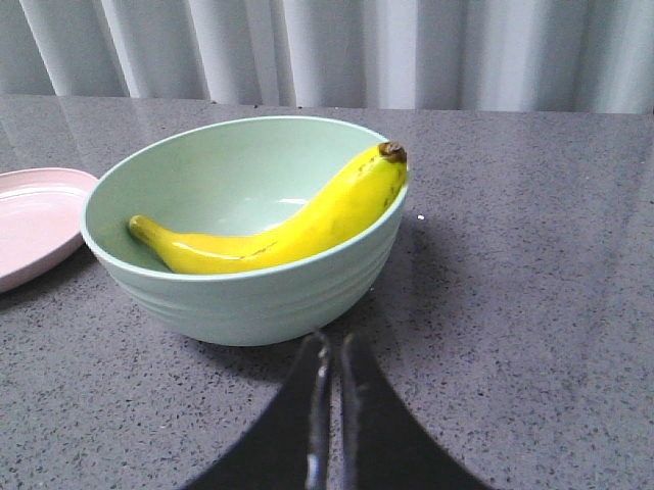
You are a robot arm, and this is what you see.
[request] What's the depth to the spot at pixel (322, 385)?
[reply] In this image, the depth of the spot at pixel (322, 385) is roughly 0.090 metres.
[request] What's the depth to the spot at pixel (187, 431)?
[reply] In this image, the depth of the spot at pixel (187, 431) is roughly 0.270 metres.
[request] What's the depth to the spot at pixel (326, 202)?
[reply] In this image, the depth of the spot at pixel (326, 202) is roughly 0.294 metres.
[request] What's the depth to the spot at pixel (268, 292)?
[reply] In this image, the depth of the spot at pixel (268, 292) is roughly 0.241 metres.
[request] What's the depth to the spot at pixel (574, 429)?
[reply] In this image, the depth of the spot at pixel (574, 429) is roughly 0.255 metres.
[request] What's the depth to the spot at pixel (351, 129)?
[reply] In this image, the depth of the spot at pixel (351, 129) is roughly 0.360 metres.
